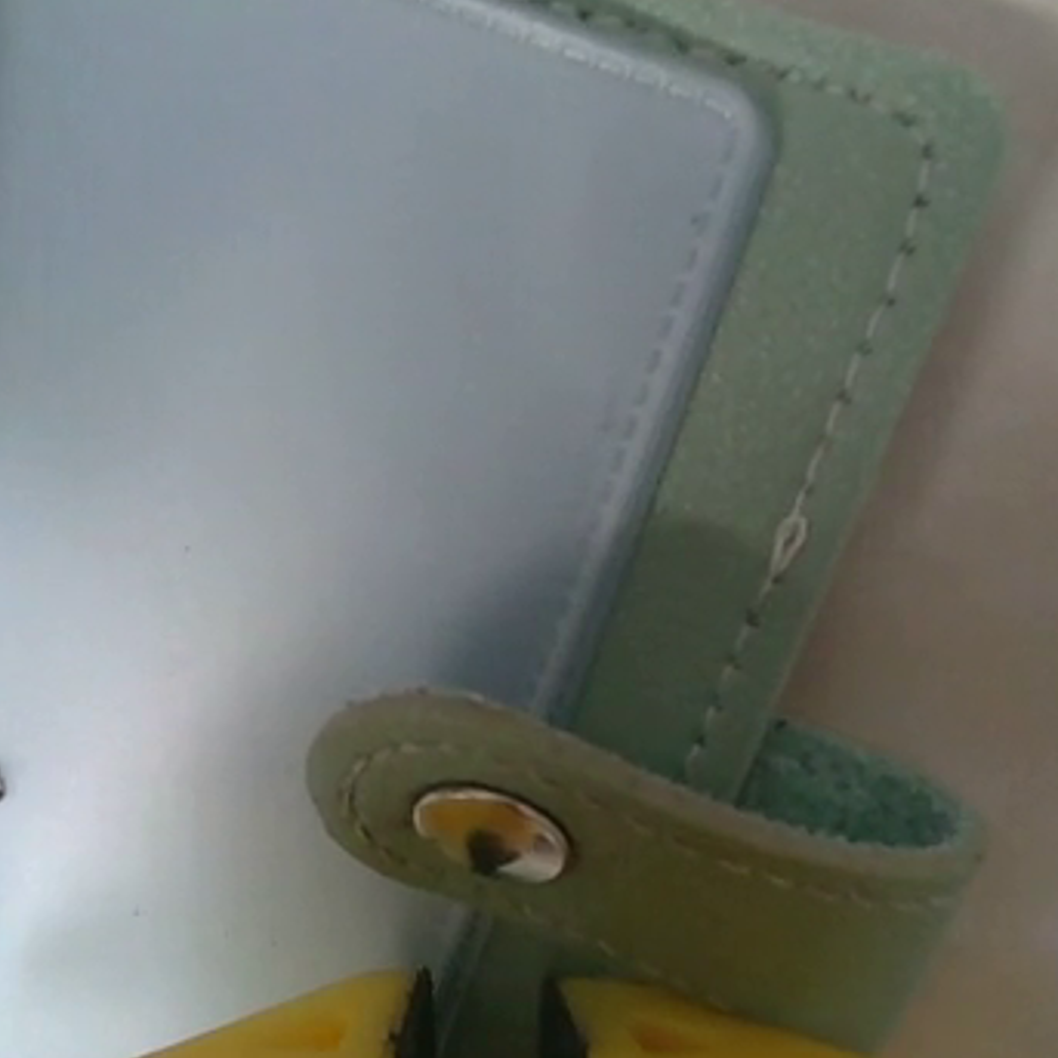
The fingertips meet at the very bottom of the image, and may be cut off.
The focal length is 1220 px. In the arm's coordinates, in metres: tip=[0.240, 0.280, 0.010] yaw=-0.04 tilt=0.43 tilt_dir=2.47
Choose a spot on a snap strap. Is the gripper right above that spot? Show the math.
Snap strap: at (640, 852)
Going straight down, the gripper lands at: (496, 1030)
Offset right in the image ≈ 0.013 m
Offset up in the image ≈ 0.021 m
Image right, in the arm's axes = (cos(yaw), sin(yaw)) = (cos(-0.04), sin(-0.04)) = (0.999, -0.040)
Image up, in the arm's axes = (-sin(yaw), cos(yaw)) = (0.040, 0.999)
Move = offset right × image right + offset up × image up = 0.013 × (0.999, -0.040) + 0.021 × (0.040, 0.999) = (0.014, 0.020) m
New position = tip + move = (0.240, 0.280) + (0.014, 0.020) = (0.254, 0.300) m
Length of the move = √(0.014² + 0.020²) = 0.024 m
Lined up (within 0.02 m)? 0.024 ≥ 0.02, so no
